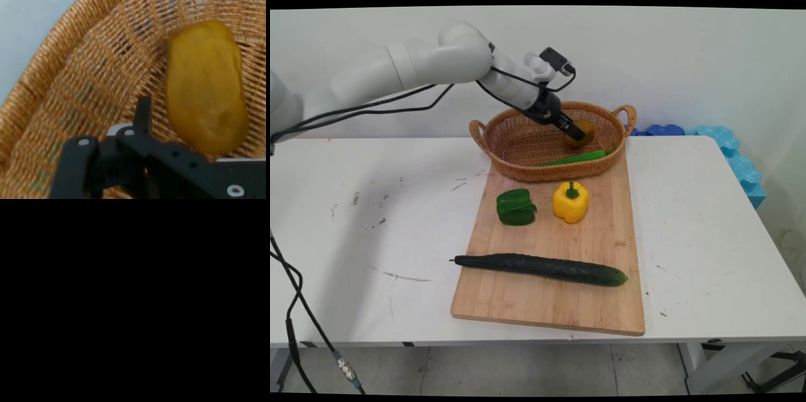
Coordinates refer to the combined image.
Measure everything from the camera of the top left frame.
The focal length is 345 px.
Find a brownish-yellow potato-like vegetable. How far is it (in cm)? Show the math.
Position in the image: (206, 85)
Edge pixels: (197, 23), (212, 155)
Size in pixels = sqrt((212 - 197)^2 + (155 - 23)^2) = 133 px
Real size ≈ 9.0 cm
Distance = focal length * real size / size in pixels = 345 * 9.0 / 133 = 23.3 cm
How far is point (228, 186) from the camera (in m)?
0.096
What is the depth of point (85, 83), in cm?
24.8
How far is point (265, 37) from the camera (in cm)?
28.2
